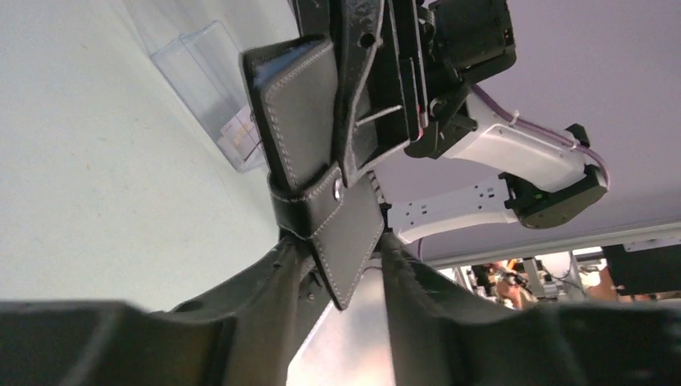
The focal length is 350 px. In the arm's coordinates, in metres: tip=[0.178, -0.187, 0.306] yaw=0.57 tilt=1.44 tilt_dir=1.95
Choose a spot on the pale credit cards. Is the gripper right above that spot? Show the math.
Pale credit cards: pixel (240, 139)
Going straight down, the gripper lands at: (339, 237)
Offset right in the image ≈ 0.146 m (measured in the arm's xy plane; from this camera angle, the point appears left of the landing spot)
Offset up in the image ≈ 0.259 m
Image right, in the arm's axes = (cos(yaw), sin(yaw)) = (cos(0.57), sin(0.57)) = (0.842, 0.540)
Image up, in the arm's axes = (-sin(yaw), cos(yaw)) = (-0.540, 0.842)
Move = offset right · image right + offset up · image up = 0.146 · (0.842, 0.540) + 0.259 · (-0.540, 0.842) = (-0.017, 0.297) m
Target = tip + move = (0.178, -0.187) + (-0.017, 0.297) = (0.161, 0.110) m
Distance to move = √((-0.017)² + 0.297²) = 0.297 m
Lined up (within 0.02 m)? 0.297 ≥ 0.02, so no
